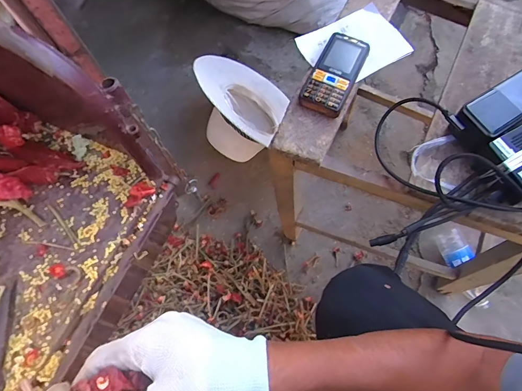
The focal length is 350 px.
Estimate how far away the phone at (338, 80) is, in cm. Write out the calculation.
Edges: (353, 37), (315, 111)
True size across the view ≈ 11.2 cm
Apparent size = √((353 − 315)² + (111 − 37)²) = 83 px
Distance from the camera = focal length × true size / apparent size = 350 × 11.2 / 83 = 47.2 cm
